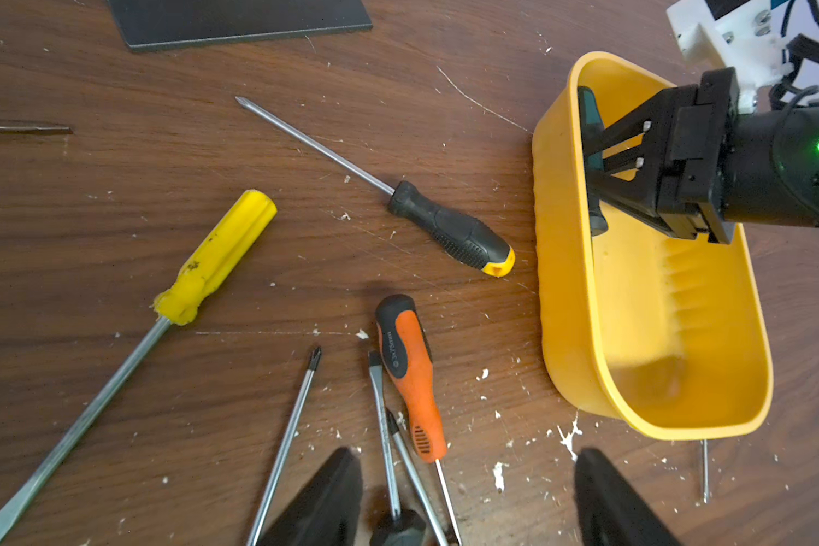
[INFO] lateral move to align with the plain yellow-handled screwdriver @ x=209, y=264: 5 inches left
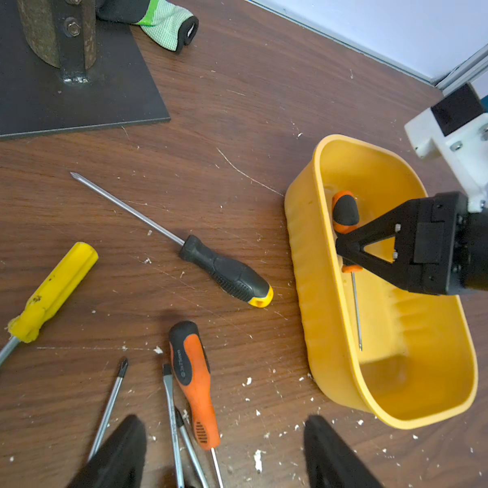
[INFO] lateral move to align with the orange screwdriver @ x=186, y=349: 1 inch left
